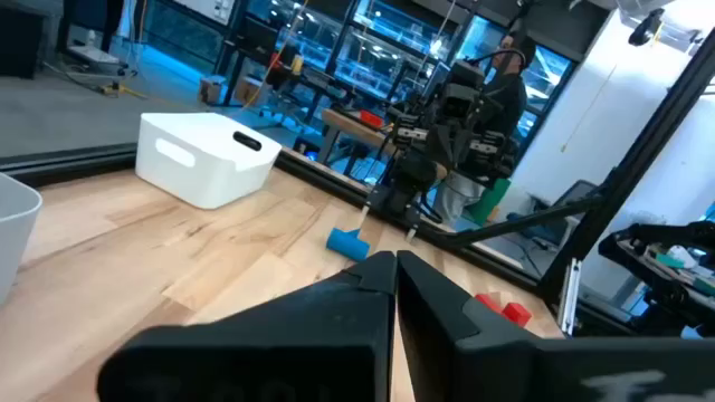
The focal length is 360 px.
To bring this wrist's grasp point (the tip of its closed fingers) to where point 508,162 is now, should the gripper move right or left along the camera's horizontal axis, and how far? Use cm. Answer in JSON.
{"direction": "right", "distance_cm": 24.8}

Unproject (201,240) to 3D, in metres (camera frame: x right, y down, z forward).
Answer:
(-0.185, 0.041, 0.418)

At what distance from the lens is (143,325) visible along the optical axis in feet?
0.928

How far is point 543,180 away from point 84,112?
13.516ft

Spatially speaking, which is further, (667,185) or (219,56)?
(219,56)

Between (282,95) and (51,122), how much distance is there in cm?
206.4

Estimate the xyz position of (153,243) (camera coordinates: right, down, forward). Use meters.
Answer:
(-0.216, 0.041, 0.375)

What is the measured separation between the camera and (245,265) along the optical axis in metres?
0.413

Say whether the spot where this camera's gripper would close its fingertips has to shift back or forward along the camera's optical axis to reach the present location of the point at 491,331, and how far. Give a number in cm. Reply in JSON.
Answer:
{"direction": "back", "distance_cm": 4.9}

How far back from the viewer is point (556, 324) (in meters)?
0.663

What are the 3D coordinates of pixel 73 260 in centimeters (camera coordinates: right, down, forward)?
(-24.8, 4.8, 30.8)

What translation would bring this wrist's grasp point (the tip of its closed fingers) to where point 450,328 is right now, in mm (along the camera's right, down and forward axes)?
(5, 2, -48)

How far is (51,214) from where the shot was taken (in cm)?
34.7

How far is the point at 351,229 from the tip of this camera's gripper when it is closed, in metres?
0.539

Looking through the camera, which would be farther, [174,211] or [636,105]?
[636,105]

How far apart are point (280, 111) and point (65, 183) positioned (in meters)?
3.803

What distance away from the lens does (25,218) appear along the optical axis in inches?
8.64

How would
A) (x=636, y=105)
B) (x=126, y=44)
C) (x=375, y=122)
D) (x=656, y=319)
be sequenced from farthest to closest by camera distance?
1. (x=126, y=44)
2. (x=636, y=105)
3. (x=375, y=122)
4. (x=656, y=319)

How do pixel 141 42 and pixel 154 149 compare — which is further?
pixel 141 42

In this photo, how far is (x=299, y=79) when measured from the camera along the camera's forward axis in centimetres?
368.4

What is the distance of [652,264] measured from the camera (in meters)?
0.723

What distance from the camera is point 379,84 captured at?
3.914 metres

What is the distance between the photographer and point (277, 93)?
391.8 centimetres

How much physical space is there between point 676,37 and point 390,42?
263.8 cm

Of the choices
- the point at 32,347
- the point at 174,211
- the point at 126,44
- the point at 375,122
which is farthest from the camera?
the point at 126,44

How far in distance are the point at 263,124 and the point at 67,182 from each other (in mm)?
3503

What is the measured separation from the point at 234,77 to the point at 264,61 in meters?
0.642
